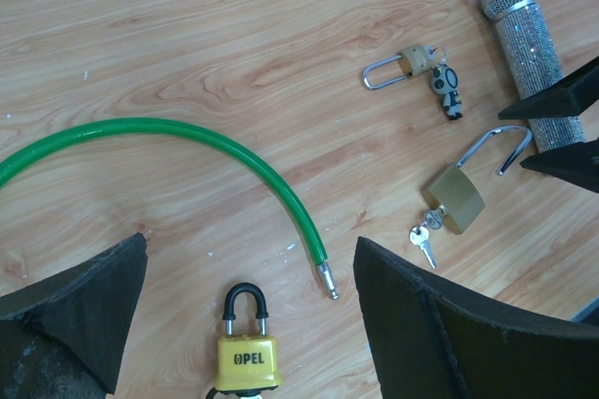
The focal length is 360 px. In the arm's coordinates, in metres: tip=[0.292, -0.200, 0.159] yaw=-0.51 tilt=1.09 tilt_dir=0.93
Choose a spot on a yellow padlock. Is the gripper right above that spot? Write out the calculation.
Yellow padlock: pixel (247, 362)
Where the gripper would land: (204, 257)
Gap right in the picture ≈ 0.030 m
Gap up in the picture ≈ -0.077 m
Picture right, in the arm's axes = (cos(yaw), sin(yaw)) = (cos(-0.51), sin(-0.51)) = (0.873, -0.488)
Picture up, in the arm's axes = (-sin(yaw), cos(yaw)) = (0.488, 0.873)
Move = gap right * picture right + gap up * picture up = 0.030 * (0.873, -0.488) + (-0.077) * (0.488, 0.873) = (-0.011, -0.082) m
Goal = tip + move = (0.292, -0.200) + (-0.011, -0.082) = (0.281, -0.282) m
Distance to move = sqrt((-0.011)^2 + (-0.082)^2) = 0.083 m
Lined up (within 0.02 m)? 0.083 >= 0.02, so no
